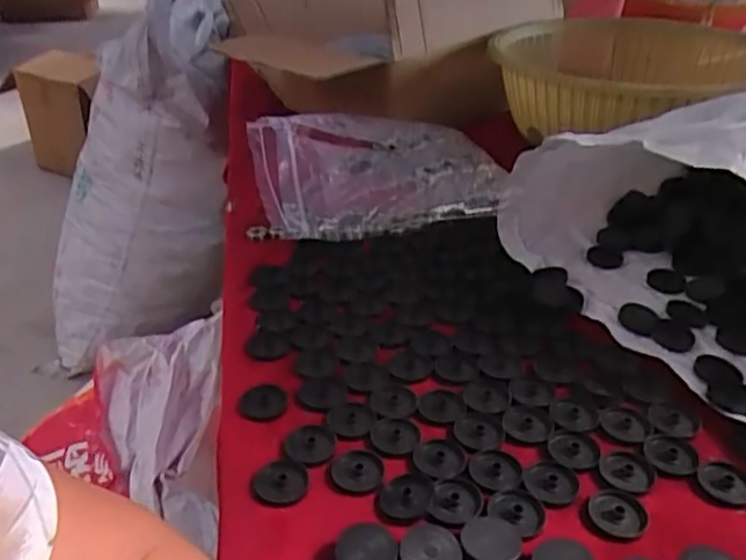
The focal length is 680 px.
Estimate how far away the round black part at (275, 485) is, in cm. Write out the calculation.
Edges: (250, 482), (308, 482)
Physical span ≈ 3.6 cm
Apparent span = 308 − 250 = 58 px
Depth = focal length × physical span ÷ apparent span = 680 × 3.6 ÷ 58 = 42.2 cm
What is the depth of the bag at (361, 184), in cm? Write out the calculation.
Edges: (254, 176), (507, 176)
Physical span ≈ 28.3 cm
Apparent span = 507 − 254 = 253 px
Depth = focal length × physical span ÷ apparent span = 680 × 28.3 ÷ 253 = 76.1 cm
